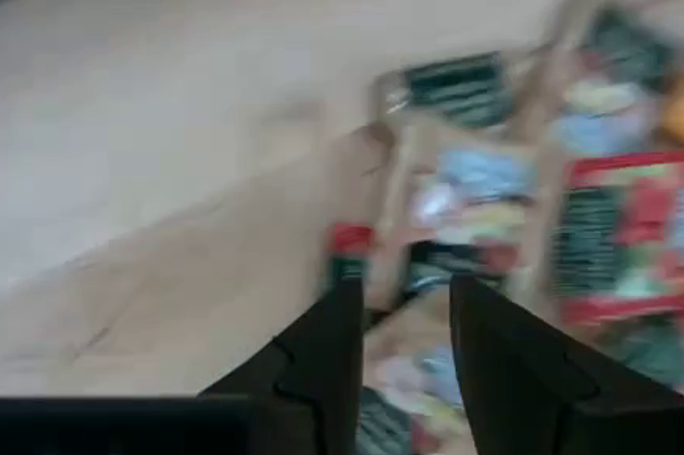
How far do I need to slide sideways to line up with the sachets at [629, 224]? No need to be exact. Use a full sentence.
I need to move sideways to line up with the sachets at [629, 224], and the move is 10 cm right.

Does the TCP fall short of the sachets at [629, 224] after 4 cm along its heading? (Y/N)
Y

